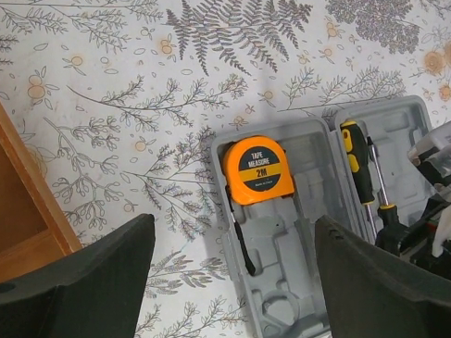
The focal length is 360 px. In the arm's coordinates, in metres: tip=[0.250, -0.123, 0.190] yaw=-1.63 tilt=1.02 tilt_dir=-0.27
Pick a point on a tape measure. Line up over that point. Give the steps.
Tape measure: at (255, 163)
Where the gripper would land: (172, 220)
Offset right in the image: about 0.068 m
Offset up in the image: about 0.050 m
Image right, in the arm's axes = (cos(yaw), sin(yaw)) = (cos(-1.63), sin(-1.63)) = (-0.059, -0.998)
Image up, in the arm's axes = (-sin(yaw), cos(yaw)) = (0.998, -0.059)
Move = offset right * image right + offset up * image up = 0.068 * (-0.059, -0.998) + 0.050 * (0.998, -0.059) = (0.046, -0.071) m
Goal = tip + move = (0.250, -0.123) + (0.046, -0.071) = (0.296, -0.194) m
Length of the move = sqrt(0.046^2 + (-0.071)^2) = 0.085 m
Lined up before the move (within 0.02 m)? 0.085 >= 0.02, so no
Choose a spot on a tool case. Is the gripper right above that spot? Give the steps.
Tool case: at (283, 297)
Where the gripper would land: (172, 220)
Offset right in the image: about 0.102 m
Offset up in the image: about -0.071 m
Image right, in the arm's axes = (cos(yaw), sin(yaw)) = (cos(-1.63), sin(-1.63)) = (-0.059, -0.998)
Image up, in the arm's axes = (-sin(yaw), cos(yaw)) = (0.998, -0.059)
Move = offset right * image right + offset up * image up = 0.102 * (-0.059, -0.998) + (-0.071) * (0.998, -0.059) = (-0.077, -0.098) m
Goal = tip + move = (0.250, -0.123) + (-0.077, -0.098) = (0.173, -0.221) m
Length of the move = sqrt((-0.077)^2 + (-0.098)^2) = 0.125 m
Lined up (within 0.02 m)? 0.125 >= 0.02, so no
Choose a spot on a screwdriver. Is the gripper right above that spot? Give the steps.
Screwdriver: at (357, 154)
Where the gripper would land: (172, 220)
Offset right in the image: about 0.174 m
Offset up in the image: about 0.064 m
Image right, in the arm's axes = (cos(yaw), sin(yaw)) = (cos(-1.63), sin(-1.63)) = (-0.059, -0.998)
Image up, in the arm's axes = (-sin(yaw), cos(yaw)) = (0.998, -0.059)
Move = offset right * image right + offset up * image up = 0.174 * (-0.059, -0.998) + 0.064 * (0.998, -0.059) = (0.054, -0.177) m
Goal = tip + move = (0.250, -0.123) + (0.054, -0.177) = (0.304, -0.300) m
Length of the move = sqrt(0.054^2 + (-0.177)^2) = 0.185 m
Lined up (within 0.02 m)? 0.185 >= 0.02, so no
